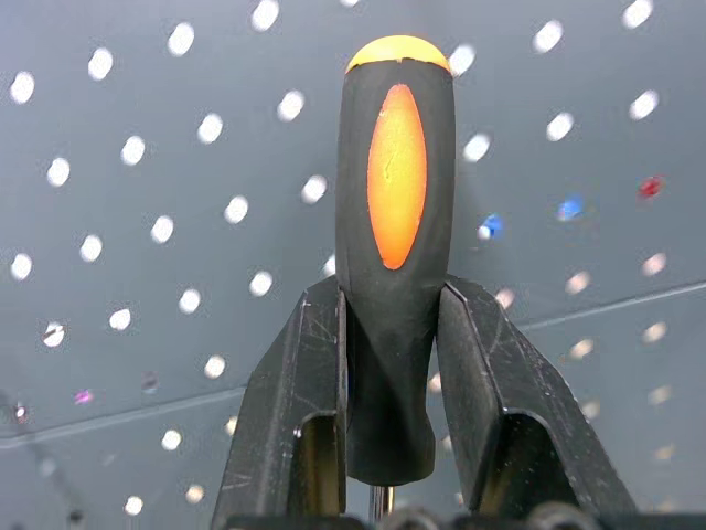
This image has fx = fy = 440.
How far does the camera sit from pixel (602, 129)? Report lengths in centimeters. -> around 12.3 centimeters
If you measured from the camera, would pixel (33, 286) or pixel (366, 145) be closer? -> pixel (366, 145)
what is distance between pixel (87, 218) and pixel (586, 149)
Report lengths in centimeters. -> around 15.0 centimeters
